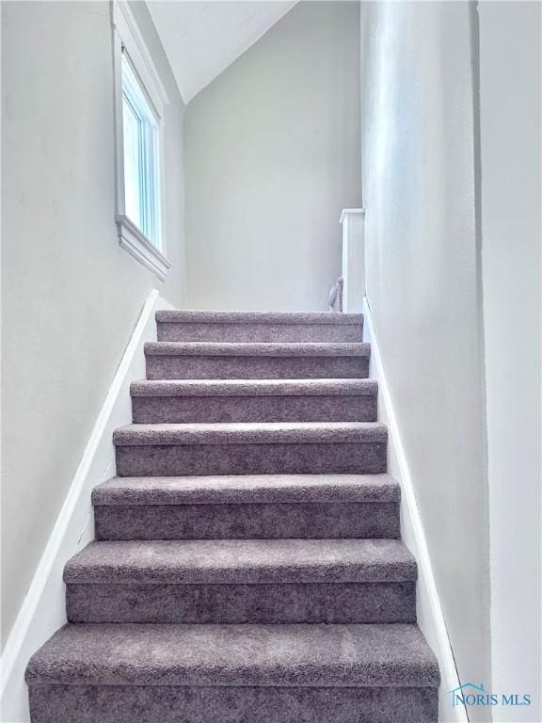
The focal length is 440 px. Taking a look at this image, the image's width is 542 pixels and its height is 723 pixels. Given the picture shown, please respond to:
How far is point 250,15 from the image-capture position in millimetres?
2924

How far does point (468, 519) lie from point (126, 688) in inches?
34.8

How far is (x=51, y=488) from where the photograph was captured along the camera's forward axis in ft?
3.85

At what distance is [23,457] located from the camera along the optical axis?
3.43 ft

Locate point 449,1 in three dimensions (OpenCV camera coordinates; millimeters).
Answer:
(404, -816, 989)

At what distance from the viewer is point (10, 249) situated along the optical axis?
3.28ft

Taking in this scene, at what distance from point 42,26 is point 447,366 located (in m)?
1.38

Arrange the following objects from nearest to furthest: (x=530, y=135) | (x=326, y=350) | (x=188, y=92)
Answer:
1. (x=530, y=135)
2. (x=326, y=350)
3. (x=188, y=92)

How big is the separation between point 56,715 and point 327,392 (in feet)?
4.05

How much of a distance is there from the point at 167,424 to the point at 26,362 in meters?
0.72

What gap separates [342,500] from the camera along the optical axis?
1362 millimetres

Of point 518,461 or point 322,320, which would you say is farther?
point 322,320

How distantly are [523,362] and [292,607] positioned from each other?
866mm

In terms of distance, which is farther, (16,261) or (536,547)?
(16,261)

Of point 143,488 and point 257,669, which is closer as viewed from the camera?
point 257,669

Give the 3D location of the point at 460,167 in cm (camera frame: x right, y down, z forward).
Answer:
(41, -42, 94)

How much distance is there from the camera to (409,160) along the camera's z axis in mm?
1359

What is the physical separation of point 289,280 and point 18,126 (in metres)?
2.40

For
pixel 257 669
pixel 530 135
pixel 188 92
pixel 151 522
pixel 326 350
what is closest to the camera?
pixel 530 135

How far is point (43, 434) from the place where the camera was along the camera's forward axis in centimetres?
114

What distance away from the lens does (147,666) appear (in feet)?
3.31

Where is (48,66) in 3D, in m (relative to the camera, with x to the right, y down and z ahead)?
(-0.61, -0.81, 1.20)

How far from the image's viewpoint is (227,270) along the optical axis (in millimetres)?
3303
